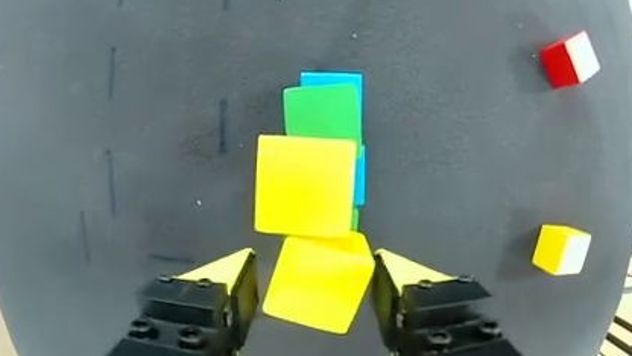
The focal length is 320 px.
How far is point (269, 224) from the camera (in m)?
0.096
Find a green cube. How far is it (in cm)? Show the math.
Pixel: (324, 111)
Edges: (284, 117), (360, 117)
Size in pixels = 360 − 284 = 76 px
Physical size ≈ 3.0 cm
Depth = focal length × physical size / size in pixels = 320 × 3.0 / 76 = 12.6 cm
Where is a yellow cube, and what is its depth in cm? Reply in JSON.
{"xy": [561, 247], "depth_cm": 15.7}
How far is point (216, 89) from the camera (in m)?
0.185
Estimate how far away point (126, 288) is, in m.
0.184
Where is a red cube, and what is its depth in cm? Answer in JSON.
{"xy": [570, 64], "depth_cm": 15.7}
